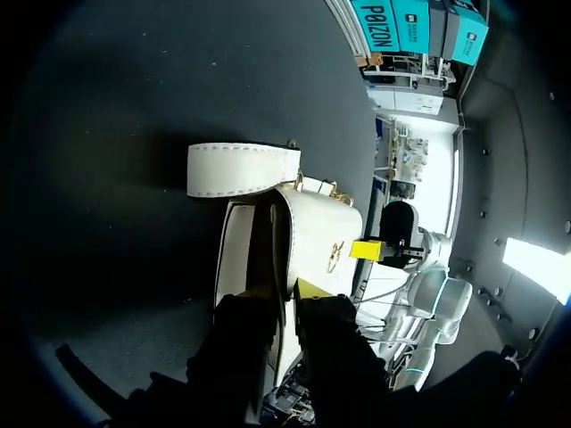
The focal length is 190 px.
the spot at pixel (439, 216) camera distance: 3357 mm.
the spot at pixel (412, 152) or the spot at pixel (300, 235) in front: The spot at pixel (300, 235).
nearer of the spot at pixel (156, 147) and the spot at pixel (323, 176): The spot at pixel (156, 147).
